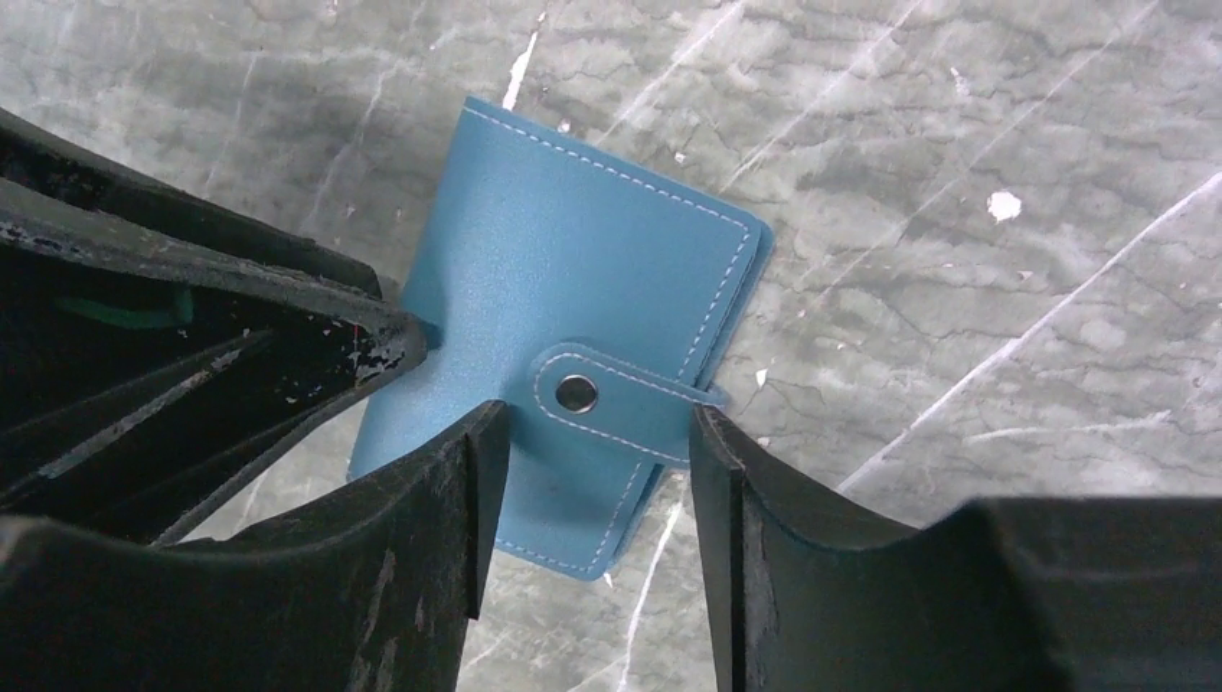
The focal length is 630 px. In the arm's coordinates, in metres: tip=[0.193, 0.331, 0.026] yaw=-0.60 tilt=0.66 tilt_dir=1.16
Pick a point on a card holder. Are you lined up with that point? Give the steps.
Card holder: at (587, 267)
Where the gripper would land, going straight down: (598, 420)
Gap right in the picture ≈ -0.003 m
Gap up in the picture ≈ 0.037 m
Picture right, in the arm's axes = (cos(yaw), sin(yaw)) = (cos(-0.60), sin(-0.60)) = (0.825, -0.565)
Picture up, in the arm's axes = (-sin(yaw), cos(yaw)) = (0.565, 0.825)
Move = gap right × picture right + gap up × picture up = -0.003 × (0.825, -0.565) + 0.037 × (0.565, 0.825) = (0.018, 0.032) m
Goal = tip + move = (0.193, 0.331) + (0.018, 0.032) = (0.211, 0.363) m
Distance to move = √(0.018² + 0.032²) = 0.037 m
Lined up (within 0.02 m)? 0.037 ≥ 0.02, so no
